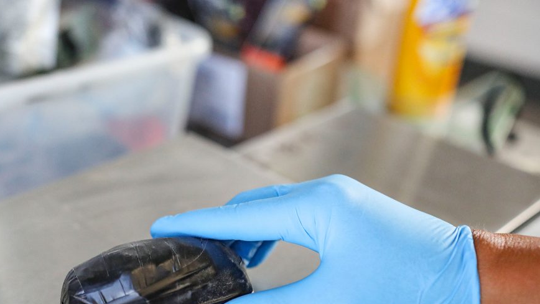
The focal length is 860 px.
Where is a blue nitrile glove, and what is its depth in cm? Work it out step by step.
Location: (353, 262)
Endpoints: (151, 232), (477, 280)
Size in the image = sqrt((477 - 151)^2 + (280 - 232)^2) = 330 px
Actual size: about 18.3 cm
Depth = focal length * actual size / size in the image = 860 * 18.3 / 330 = 47.7 cm
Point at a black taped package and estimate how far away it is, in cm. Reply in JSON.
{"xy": [148, 291], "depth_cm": 44.8}
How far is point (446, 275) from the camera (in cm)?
47.8
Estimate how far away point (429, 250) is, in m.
0.480
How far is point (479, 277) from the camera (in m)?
0.478
